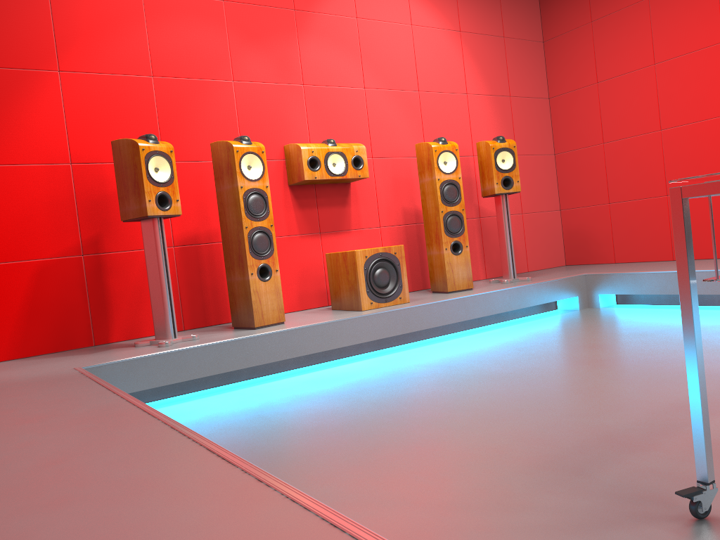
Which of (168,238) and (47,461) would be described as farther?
(168,238)

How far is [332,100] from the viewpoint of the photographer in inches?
170

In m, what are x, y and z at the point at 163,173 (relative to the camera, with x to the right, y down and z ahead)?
(-0.99, -0.49, 3.13)

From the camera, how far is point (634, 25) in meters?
4.83

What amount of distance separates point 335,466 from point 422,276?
2.98 m

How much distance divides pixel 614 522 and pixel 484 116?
13.9 feet

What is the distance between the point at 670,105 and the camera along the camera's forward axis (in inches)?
184

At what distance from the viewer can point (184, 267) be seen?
371 cm

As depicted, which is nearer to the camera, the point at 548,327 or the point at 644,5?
the point at 548,327

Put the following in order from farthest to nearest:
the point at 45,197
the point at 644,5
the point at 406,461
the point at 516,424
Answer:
the point at 644,5
the point at 45,197
the point at 516,424
the point at 406,461

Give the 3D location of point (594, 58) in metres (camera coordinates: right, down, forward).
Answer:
(1.93, -1.74, 5.14)

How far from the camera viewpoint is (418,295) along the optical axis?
4.28 metres

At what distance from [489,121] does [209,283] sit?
2.72m

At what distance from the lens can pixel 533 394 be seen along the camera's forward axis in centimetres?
235

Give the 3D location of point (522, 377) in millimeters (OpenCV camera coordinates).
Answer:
(688, 456, 2636)

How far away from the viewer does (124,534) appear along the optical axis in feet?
2.98

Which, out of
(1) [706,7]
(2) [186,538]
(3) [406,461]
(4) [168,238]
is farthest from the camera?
(1) [706,7]

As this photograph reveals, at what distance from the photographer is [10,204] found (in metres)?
3.22

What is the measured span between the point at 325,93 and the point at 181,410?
245cm

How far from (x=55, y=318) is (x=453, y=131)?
10.3 feet

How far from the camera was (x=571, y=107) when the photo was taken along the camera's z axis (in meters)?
5.38

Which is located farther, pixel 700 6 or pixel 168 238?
pixel 700 6

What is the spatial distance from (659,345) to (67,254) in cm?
306
